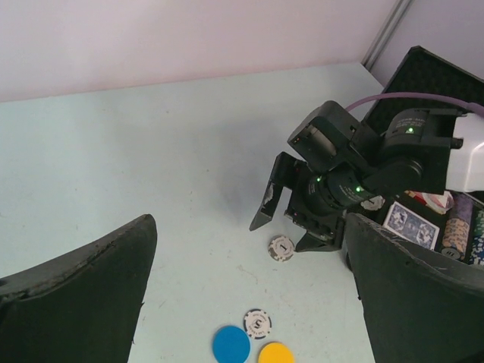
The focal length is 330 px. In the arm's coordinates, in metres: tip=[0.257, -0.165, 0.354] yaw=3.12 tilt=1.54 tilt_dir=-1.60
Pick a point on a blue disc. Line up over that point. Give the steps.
Blue disc: at (231, 345)
Where the gripper would land: (191, 358)
Gap right in the image ≈ 0.051 m
Gap up in the image ≈ 0.016 m
Image right, in the arm's axes = (cos(yaw), sin(yaw)) = (cos(3.12), sin(3.12)) = (-1.000, 0.022)
Image up, in the arm's axes = (-sin(yaw), cos(yaw)) = (-0.022, -1.000)
Move = gap right × image right + gap up × image up = 0.051 × (-1.000, 0.022) + 0.016 × (-0.022, -1.000) = (-0.051, -0.015) m
New position = tip + move = (0.257, -0.165) + (-0.051, -0.015) = (0.206, -0.180) m
Distance to move = √((-0.051)² + (-0.015)²) = 0.053 m
Lined up to begin with (within 0.02 m)? 0.053 ≥ 0.02, so no
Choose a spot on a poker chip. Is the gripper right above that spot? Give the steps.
Poker chip: at (257, 321)
Where the gripper would land: (191, 358)
Gap right in the image ≈ 0.087 m
Gap up in the image ≈ 0.049 m
Image right, in the arm's axes = (cos(yaw), sin(yaw)) = (cos(3.12), sin(3.12)) = (-1.000, 0.022)
Image up, in the arm's axes = (-sin(yaw), cos(yaw)) = (-0.022, -1.000)
Move = gap right × image right + gap up × image up = 0.087 × (-1.000, 0.022) + 0.049 × (-0.022, -1.000) = (-0.088, -0.047) m
New position = tip + move = (0.257, -0.165) + (-0.088, -0.047) = (0.169, -0.212) m
Distance to move = √((-0.088)² + (-0.047)²) = 0.100 m
Lined up (within 0.02 m)? 0.100 ≥ 0.02, so no
